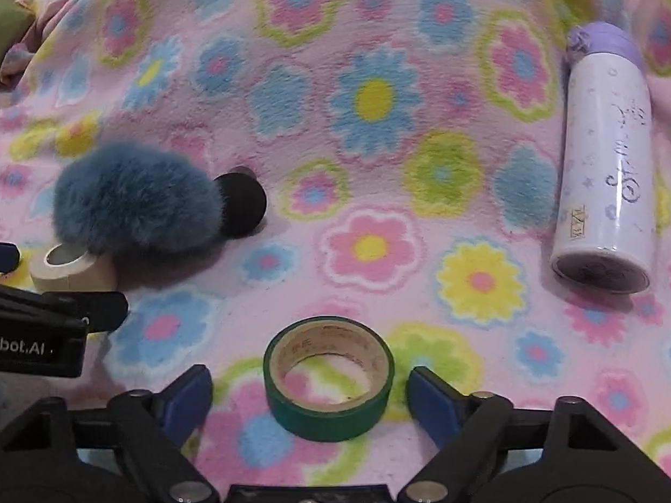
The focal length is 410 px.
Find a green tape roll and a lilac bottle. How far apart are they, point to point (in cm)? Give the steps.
Green tape roll: at (317, 335), depth ≈ 16.0 cm
Lilac bottle: at (604, 228), depth ≈ 16.6 cm
Difference across the image ≈ 15.5 cm
Depth difference = 16.6 − 16.0 = 0.6 cm
Total distance = √(difference across the image² + depth difference²) = √(15.5² + 0.6²) = 15.5 cm
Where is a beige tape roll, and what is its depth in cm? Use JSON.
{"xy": [62, 266], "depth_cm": 17.7}
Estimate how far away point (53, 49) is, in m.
0.318
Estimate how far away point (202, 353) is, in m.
0.168
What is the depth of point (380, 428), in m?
0.139
